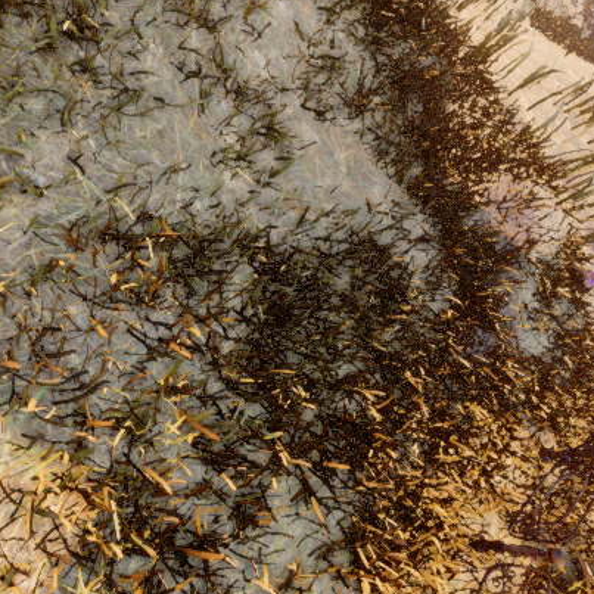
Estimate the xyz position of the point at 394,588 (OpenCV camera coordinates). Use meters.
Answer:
(0.94, 2.79, 4.94)

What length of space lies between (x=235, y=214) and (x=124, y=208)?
116 centimetres

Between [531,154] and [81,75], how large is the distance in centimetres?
679

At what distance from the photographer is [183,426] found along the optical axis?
3.71 metres

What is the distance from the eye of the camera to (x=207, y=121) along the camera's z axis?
4.46 metres

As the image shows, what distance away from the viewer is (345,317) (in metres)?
5.27

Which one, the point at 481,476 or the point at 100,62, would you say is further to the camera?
the point at 481,476

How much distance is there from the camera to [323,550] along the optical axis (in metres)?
4.63

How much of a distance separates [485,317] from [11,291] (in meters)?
6.30

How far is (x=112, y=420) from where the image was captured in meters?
3.22

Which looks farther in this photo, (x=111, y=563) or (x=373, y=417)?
(x=373, y=417)

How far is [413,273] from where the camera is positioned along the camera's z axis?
590 centimetres

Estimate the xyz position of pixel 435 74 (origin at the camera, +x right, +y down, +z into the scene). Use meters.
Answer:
(2.17, -3.51, 7.06)

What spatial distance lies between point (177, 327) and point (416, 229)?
3.72 meters

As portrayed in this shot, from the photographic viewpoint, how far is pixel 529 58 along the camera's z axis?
33.9 ft

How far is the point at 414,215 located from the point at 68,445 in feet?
16.0

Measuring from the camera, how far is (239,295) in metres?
4.41

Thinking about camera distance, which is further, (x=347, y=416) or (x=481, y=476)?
(x=481, y=476)

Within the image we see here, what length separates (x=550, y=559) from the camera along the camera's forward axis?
5.35 metres

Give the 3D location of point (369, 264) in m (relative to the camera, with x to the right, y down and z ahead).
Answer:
(0.87, -0.42, 5.67)

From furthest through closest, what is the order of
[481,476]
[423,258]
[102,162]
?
[481,476]
[423,258]
[102,162]

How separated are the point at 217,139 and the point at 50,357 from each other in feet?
8.30

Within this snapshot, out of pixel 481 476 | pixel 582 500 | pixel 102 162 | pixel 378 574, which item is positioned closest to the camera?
pixel 102 162
